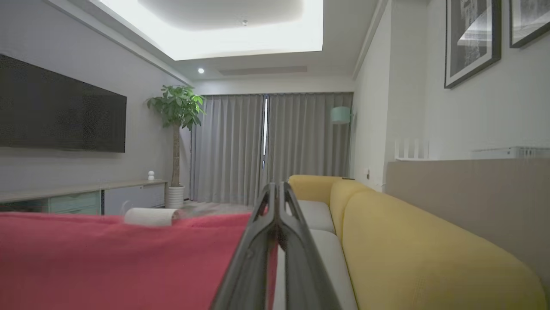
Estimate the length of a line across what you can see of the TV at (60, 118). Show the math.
True size: about 69.1 cm
Edges: (59, 149), (63, 75)
Size in pixels = sqrt((63 - 59)^2 + (149 - 75)^2) = 74 px
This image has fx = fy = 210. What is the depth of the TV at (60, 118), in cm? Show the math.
Depth = focal length * true size / size in pixels = 210 * 69.1 / 74 = 196.1 cm
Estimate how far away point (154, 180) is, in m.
2.84
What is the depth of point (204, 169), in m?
4.01
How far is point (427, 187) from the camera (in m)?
0.99
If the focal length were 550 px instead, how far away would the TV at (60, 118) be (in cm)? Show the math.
Depth = focal length * true size / size in pixels = 550 * 69.1 / 74 = 513.6 cm
